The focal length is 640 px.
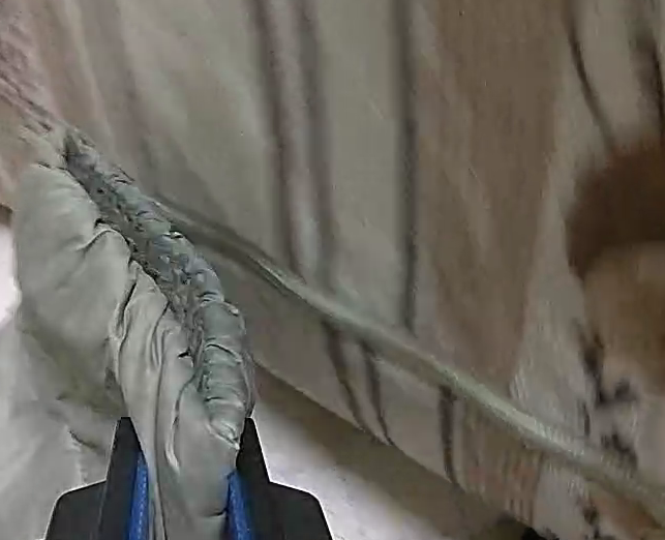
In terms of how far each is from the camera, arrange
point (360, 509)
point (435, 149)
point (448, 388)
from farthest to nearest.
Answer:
point (360, 509) > point (448, 388) > point (435, 149)

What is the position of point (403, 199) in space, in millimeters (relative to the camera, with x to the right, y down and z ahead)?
(14, -14, 123)

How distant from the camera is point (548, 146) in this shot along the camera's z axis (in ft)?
0.313

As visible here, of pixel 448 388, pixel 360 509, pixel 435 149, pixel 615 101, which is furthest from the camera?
pixel 360 509

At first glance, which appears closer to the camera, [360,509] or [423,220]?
[423,220]

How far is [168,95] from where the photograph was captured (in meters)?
0.160

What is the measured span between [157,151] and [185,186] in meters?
0.014

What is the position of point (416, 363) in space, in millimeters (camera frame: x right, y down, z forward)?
(20, 21, 144)

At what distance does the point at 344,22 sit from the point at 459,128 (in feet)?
0.094

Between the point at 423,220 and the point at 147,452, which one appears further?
the point at 423,220

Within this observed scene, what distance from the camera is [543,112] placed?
0.093 m

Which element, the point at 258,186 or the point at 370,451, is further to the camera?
the point at 370,451

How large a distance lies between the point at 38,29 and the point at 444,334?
0.167 m

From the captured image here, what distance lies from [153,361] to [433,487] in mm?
130

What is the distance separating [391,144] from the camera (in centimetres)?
11.8

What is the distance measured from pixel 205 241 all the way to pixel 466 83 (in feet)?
0.340

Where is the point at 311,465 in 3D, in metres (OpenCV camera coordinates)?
(-0.005, 0.068, 0.217)

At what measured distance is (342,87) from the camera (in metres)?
0.119

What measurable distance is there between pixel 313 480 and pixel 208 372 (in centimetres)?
11.7

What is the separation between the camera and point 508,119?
0.323ft

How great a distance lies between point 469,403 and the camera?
139 mm

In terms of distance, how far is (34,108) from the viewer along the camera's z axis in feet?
0.749

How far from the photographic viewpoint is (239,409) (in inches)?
4.13
